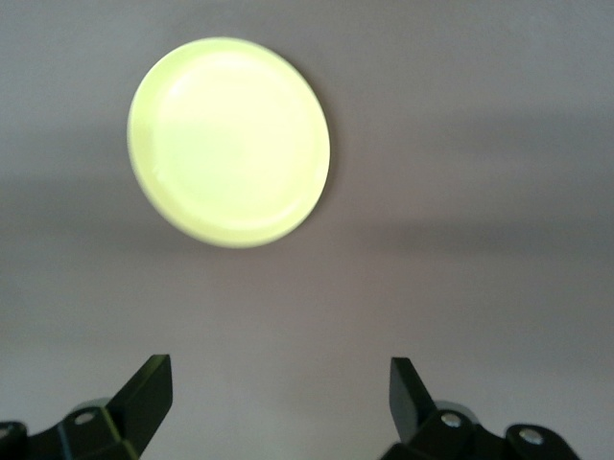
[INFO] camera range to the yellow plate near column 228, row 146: 34 cm.
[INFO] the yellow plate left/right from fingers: Left by 6 cm.
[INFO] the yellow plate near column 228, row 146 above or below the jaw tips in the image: Above.
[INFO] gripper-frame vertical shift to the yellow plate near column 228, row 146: Up by 12 cm.
